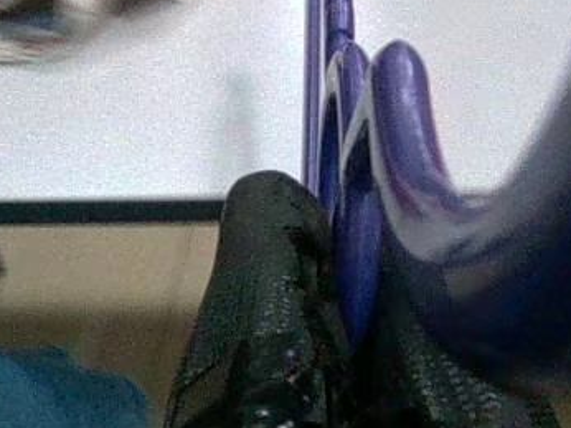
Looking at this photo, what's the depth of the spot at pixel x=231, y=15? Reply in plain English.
From the viewpoint of this photo, the spot at pixel x=231, y=15 is 42.4 centimetres away.
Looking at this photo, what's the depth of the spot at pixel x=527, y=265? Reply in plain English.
From the viewpoint of this photo, the spot at pixel x=527, y=265 is 6.4 centimetres away.
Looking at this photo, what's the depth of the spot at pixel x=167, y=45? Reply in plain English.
From the viewpoint of this photo, the spot at pixel x=167, y=45 is 40.0 centimetres away.
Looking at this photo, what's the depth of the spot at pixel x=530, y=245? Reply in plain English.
From the viewpoint of this photo, the spot at pixel x=530, y=245 is 6.4 centimetres away.
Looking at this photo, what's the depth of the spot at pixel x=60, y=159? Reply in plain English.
From the viewpoint of this photo, the spot at pixel x=60, y=159 is 33.9 centimetres away.
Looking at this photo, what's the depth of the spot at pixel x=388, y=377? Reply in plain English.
From the viewpoint of this photo, the spot at pixel x=388, y=377 is 6.8 centimetres away.
